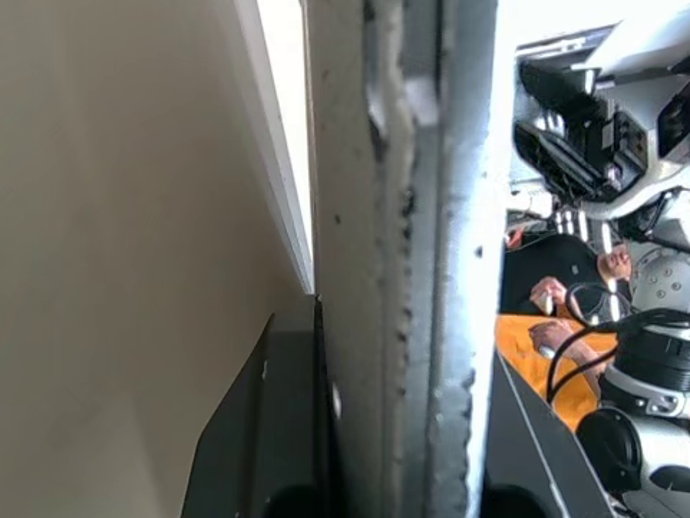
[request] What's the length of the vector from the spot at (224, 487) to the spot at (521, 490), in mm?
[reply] approx. 32 mm
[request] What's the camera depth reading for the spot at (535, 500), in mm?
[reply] approx. 62 mm
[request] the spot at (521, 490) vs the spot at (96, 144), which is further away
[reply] the spot at (96, 144)
